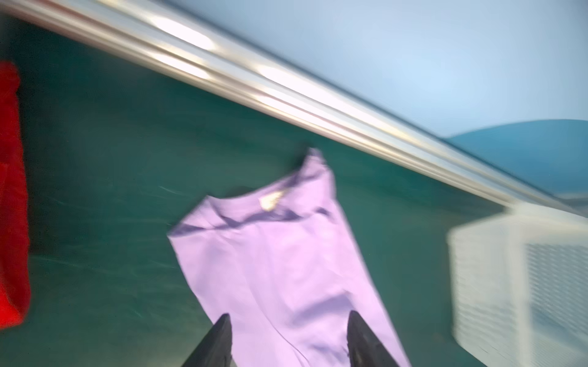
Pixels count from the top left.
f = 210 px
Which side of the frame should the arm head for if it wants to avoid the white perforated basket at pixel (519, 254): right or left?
left

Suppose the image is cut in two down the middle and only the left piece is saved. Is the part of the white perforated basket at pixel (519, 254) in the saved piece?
no

